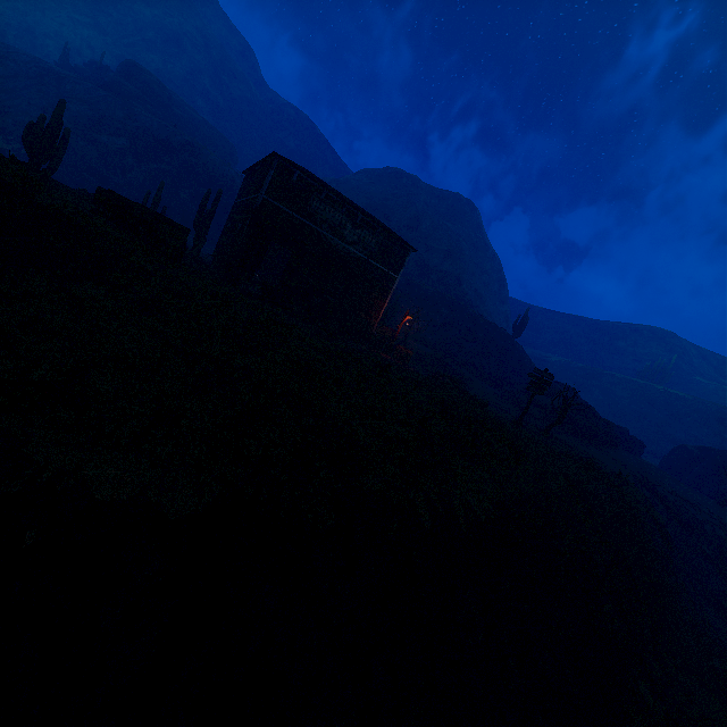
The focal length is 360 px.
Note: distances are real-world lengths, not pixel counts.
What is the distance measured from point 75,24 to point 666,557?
100530 millimetres

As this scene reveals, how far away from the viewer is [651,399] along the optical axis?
185ft

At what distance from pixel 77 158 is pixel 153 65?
47032 mm

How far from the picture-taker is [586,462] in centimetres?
1769

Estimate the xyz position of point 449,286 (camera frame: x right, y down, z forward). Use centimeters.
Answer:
(1183, -1058, 5016)

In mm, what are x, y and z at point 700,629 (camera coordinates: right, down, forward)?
(13044, 10317, 14078)

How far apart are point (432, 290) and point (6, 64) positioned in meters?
53.6

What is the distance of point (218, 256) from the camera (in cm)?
2370

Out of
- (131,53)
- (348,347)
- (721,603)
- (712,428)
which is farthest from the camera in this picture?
(131,53)

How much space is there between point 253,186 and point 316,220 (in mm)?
4351

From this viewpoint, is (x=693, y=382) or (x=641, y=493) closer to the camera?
(x=641, y=493)

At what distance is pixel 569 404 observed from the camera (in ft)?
70.1

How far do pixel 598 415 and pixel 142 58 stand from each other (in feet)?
303

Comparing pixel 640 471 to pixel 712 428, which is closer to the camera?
pixel 640 471

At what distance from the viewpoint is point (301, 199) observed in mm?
20094

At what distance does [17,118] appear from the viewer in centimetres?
3697

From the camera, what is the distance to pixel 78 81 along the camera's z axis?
42.4 meters

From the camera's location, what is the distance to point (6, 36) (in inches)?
2163

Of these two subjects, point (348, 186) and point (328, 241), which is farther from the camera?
point (348, 186)

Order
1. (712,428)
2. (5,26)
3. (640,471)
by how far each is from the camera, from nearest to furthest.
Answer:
(640,471), (712,428), (5,26)

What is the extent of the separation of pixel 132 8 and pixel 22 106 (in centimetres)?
5659

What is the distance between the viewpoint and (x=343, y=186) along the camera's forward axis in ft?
204

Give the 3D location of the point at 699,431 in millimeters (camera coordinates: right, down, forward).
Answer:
(45739, 9210, 49531)
